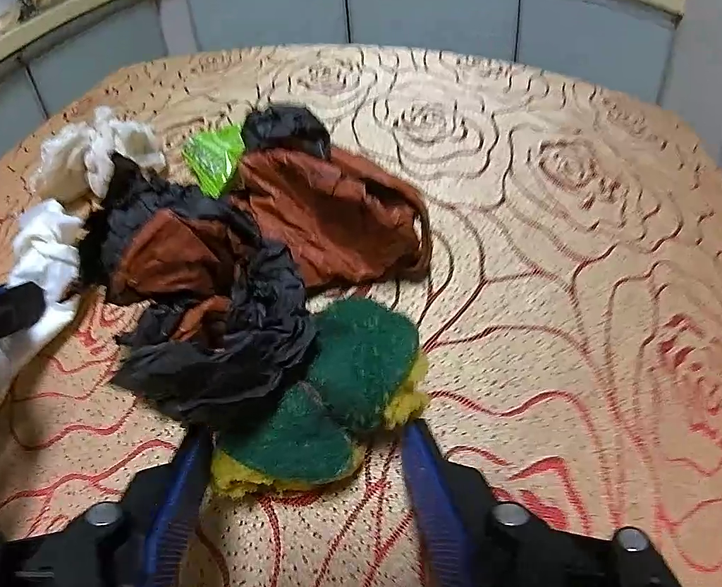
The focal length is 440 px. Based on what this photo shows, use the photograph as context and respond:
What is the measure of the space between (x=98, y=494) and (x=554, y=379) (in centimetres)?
16.5

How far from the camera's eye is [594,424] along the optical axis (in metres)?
0.131

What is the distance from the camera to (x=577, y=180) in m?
0.227

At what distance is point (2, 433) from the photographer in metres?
0.126

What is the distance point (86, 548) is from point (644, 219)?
273 millimetres

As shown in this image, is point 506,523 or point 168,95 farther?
point 168,95

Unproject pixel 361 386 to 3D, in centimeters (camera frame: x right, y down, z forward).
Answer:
(0.0, 2.3, 10.8)

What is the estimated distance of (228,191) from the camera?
0.183 m

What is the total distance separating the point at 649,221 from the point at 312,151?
189 mm

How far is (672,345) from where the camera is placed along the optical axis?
0.496 feet

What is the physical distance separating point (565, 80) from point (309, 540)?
0.410 metres

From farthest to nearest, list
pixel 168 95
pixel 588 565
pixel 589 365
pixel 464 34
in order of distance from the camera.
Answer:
pixel 464 34
pixel 168 95
pixel 589 365
pixel 588 565

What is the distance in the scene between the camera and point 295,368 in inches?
4.26

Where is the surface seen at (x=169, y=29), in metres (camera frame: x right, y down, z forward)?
(-0.435, -0.651, 0.832)

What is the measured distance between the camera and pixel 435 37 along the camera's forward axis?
805mm

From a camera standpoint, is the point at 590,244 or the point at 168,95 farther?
the point at 168,95

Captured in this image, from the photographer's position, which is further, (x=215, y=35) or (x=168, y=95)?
(x=215, y=35)

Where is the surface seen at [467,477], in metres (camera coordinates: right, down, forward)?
(0.025, 0.042, 0.091)

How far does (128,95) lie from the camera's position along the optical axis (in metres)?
0.353

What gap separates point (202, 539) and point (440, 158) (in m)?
0.219

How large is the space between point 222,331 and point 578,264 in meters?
0.155

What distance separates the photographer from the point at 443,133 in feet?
0.846

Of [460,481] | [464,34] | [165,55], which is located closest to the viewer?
[460,481]
